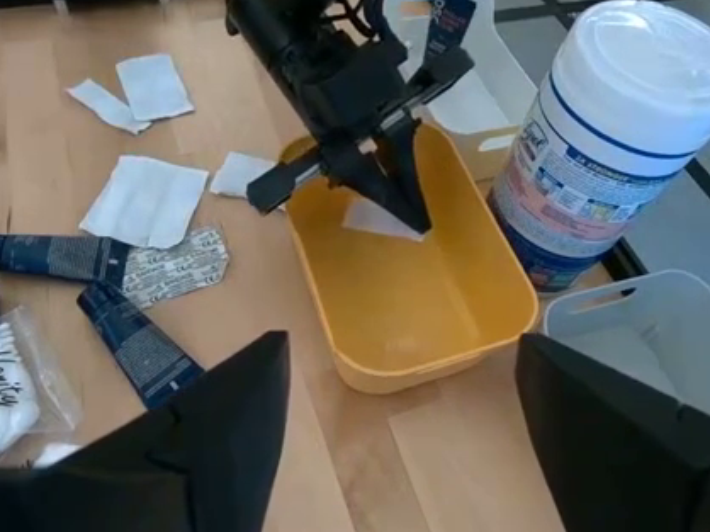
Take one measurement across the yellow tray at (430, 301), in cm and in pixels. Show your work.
Real size ≈ 15.1 cm
Opposite edges: (319, 310), (495, 221)
Size in the image = sqrt((495 - 319)^2 + (310 - 221)^2) = 197 px
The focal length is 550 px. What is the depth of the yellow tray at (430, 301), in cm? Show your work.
Distance from the camera = focal length * real size / size in the image = 550 * 15.1 / 197 = 42.2 cm
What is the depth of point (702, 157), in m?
1.857
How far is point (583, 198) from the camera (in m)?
0.360
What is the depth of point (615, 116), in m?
0.311
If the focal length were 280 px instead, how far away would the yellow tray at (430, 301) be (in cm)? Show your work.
Distance from the camera = focal length * real size / size in the image = 280 * 15.1 / 197 = 21.5 cm
